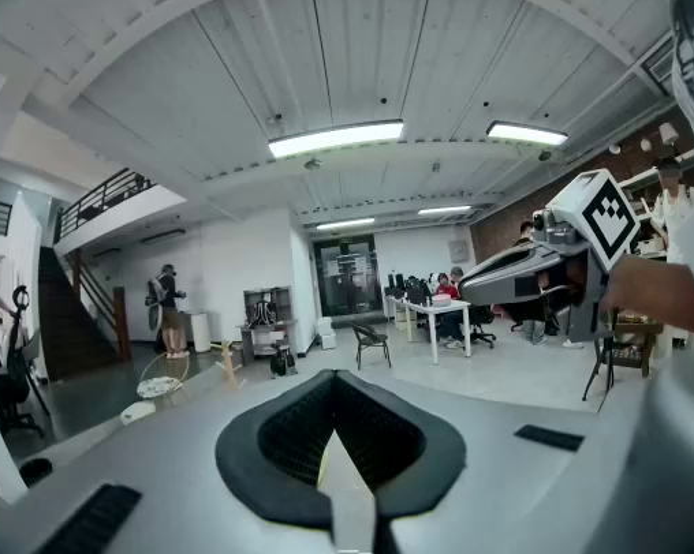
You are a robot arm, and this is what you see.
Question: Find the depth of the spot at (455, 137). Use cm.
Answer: 222.4

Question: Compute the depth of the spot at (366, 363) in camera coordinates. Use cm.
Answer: 298.4

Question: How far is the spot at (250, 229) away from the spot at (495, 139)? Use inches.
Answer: 167.7

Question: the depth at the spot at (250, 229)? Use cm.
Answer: 355.2

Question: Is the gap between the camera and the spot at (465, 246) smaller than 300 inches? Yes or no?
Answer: Yes.

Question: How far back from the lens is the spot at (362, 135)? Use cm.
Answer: 156.1

